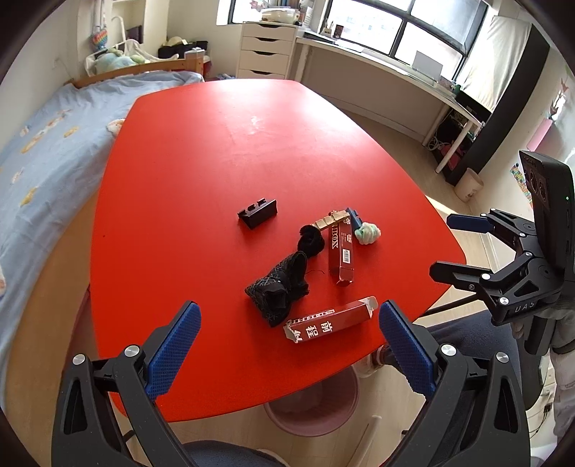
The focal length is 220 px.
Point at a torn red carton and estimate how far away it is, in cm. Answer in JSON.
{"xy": [331, 323], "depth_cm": 18.4}
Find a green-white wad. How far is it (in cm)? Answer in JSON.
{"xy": [367, 232], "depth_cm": 24.5}
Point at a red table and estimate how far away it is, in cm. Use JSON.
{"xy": [216, 162], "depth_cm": 29.3}
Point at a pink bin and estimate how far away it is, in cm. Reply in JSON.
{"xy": [313, 410], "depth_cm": 46.9}
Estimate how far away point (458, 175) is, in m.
1.326
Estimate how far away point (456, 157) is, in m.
1.291
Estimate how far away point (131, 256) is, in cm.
19.2
